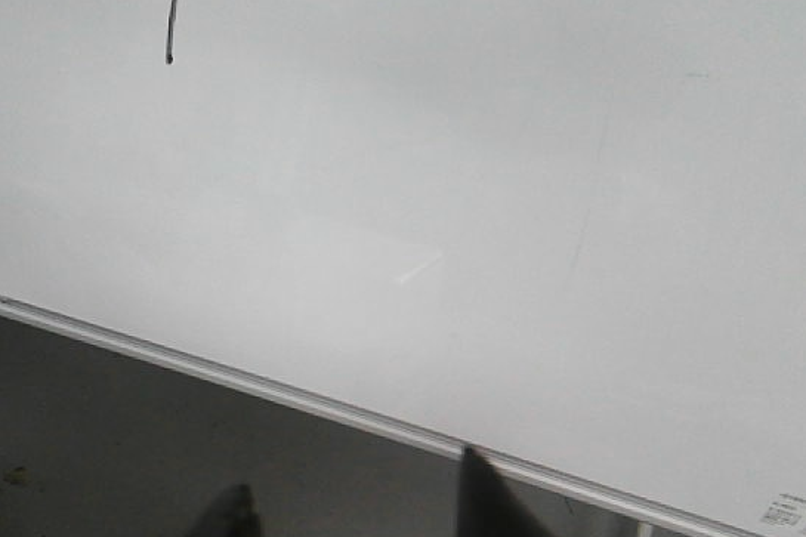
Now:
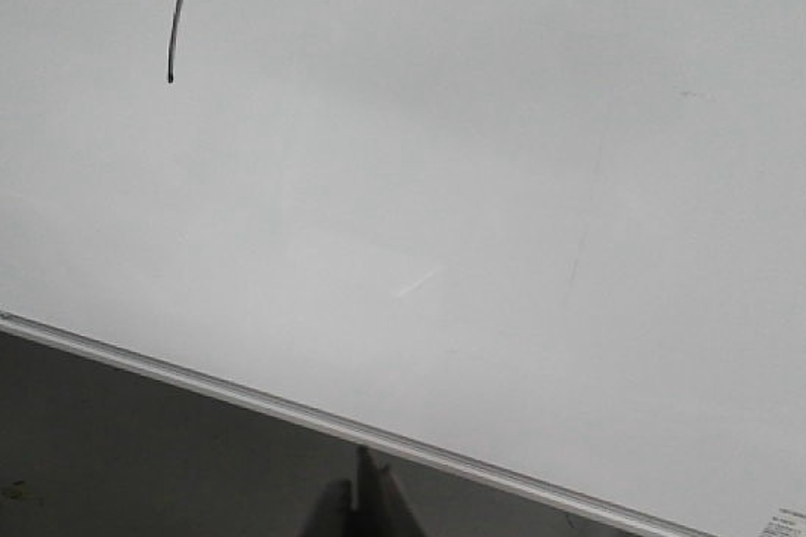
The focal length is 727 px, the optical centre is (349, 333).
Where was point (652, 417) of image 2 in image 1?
[655, 403]
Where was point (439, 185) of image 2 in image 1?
[442, 169]
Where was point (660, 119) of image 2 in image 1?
[666, 100]
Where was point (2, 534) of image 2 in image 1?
[3, 520]
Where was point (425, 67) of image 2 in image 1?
[428, 48]
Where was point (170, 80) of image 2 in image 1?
[169, 61]
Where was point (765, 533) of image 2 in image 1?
[765, 518]
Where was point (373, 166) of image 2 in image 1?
[375, 149]
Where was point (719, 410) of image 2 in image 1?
[722, 395]
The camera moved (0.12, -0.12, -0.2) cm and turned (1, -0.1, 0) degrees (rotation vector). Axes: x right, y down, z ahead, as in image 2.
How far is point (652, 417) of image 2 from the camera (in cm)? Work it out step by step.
Match in image 1: (655, 403)
Lens distortion: small
With the camera's turn undone = (655, 403) rotated by (-1, 0.1, 0) degrees = (657, 416)
Parallax in x = 657 - 652 = 5 px, too small to triangulate
Depth ≈ 40.9 cm
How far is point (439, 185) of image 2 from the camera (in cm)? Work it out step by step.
Match in image 1: (442, 169)
Lens distortion: small
With the camera's turn undone = (442, 169) rotated by (-1, 0.1, 0) degrees = (443, 182)
Parallax in x = 443 - 439 = 4 px, too small to triangulate
Depth ≈ 36.8 cm
